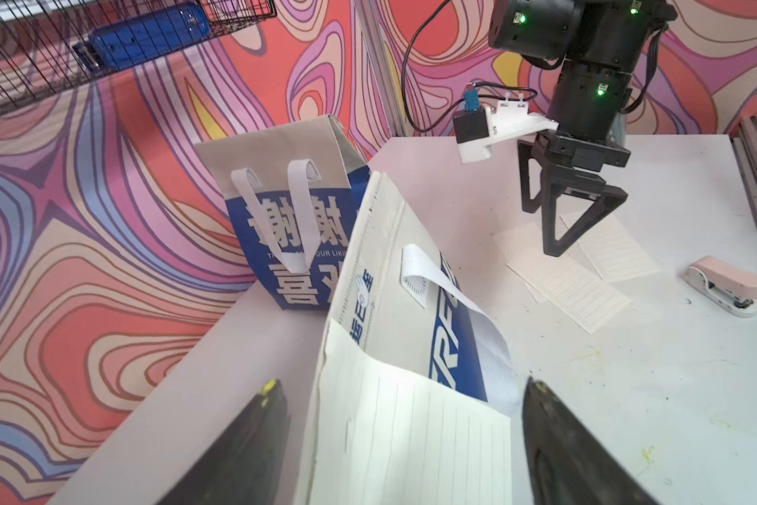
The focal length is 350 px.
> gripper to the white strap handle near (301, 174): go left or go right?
Left
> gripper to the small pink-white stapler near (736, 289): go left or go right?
Right
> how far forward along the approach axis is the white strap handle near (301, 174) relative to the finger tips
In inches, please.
11.4 in
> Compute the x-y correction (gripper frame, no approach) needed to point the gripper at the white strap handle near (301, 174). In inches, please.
4.3 in left; 2.2 in down
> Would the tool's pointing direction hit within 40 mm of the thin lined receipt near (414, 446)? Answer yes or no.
No
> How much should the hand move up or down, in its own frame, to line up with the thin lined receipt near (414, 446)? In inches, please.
3.0 in down
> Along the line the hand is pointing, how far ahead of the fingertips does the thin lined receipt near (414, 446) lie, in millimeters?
33 mm
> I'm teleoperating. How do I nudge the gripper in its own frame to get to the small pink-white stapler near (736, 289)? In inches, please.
13.8 in right; 5.9 in down; 8.7 in forward
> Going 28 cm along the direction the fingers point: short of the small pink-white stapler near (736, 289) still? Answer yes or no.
No
